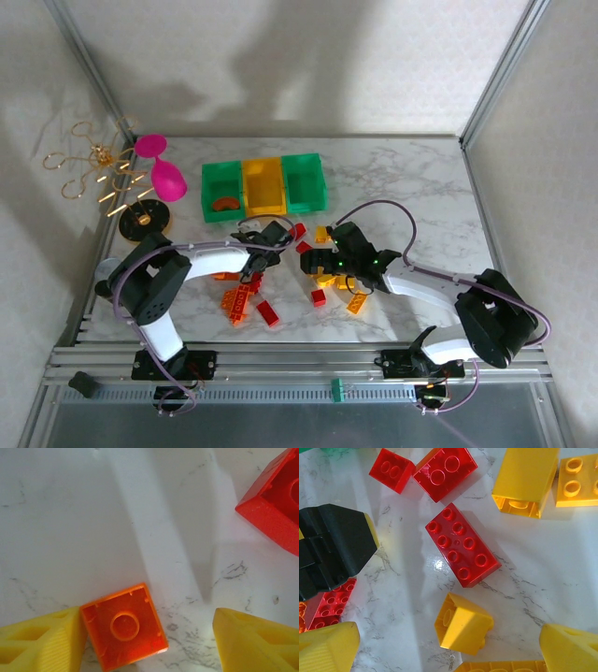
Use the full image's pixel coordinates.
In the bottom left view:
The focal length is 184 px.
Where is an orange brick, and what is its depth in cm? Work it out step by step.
Position in the image: (125, 628)
Opposite edges: (112, 594), (136, 660)
Size in pixels = sqrt((136 - 112)**2 + (660 - 594)**2) = 70 px
Physical size ~ 3.1 cm
Depth = focal length * physical size / size in pixels = 184 * 3.1 / 70 = 8.1 cm
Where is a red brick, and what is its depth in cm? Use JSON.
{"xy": [275, 504], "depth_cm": 7.6}
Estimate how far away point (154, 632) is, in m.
0.09
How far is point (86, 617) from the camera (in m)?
0.08
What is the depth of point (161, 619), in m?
0.10
